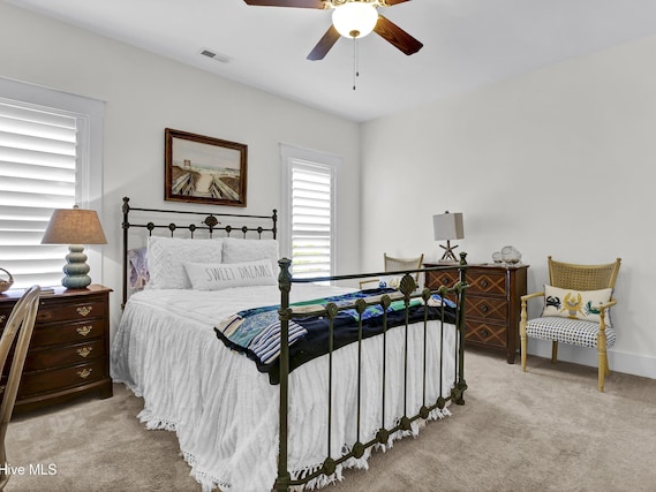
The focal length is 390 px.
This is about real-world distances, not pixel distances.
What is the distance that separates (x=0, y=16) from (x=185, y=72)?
1.37 meters

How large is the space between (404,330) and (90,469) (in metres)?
1.76

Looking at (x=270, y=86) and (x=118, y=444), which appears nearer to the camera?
(x=118, y=444)

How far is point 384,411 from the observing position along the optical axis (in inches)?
81.2

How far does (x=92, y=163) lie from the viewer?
3099 mm

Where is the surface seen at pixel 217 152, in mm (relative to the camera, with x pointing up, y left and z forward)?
(954, 1133, 3931)

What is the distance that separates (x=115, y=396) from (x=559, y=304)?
3703mm

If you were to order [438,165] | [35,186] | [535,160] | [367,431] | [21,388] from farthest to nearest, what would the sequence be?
1. [438,165]
2. [535,160]
3. [35,186]
4. [21,388]
5. [367,431]

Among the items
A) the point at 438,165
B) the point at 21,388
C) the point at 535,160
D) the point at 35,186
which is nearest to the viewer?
the point at 21,388

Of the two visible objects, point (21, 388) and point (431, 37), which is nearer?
point (21, 388)

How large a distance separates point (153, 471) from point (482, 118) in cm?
435

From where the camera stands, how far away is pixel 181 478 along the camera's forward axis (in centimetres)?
181

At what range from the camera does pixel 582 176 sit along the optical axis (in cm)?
366

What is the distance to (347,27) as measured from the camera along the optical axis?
6.97 feet

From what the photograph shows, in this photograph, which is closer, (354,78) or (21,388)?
(21,388)

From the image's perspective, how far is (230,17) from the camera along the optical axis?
115 inches

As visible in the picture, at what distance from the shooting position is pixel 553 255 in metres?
3.82

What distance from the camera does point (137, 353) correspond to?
2.77 metres

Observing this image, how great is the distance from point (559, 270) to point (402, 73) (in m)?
2.45

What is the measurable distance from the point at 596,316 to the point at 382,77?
117 inches

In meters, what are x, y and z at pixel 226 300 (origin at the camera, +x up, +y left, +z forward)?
(-0.37, 0.69, 2.61)

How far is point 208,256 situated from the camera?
11.1 ft

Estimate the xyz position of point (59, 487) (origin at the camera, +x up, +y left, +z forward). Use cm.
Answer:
(-110, 123, 174)
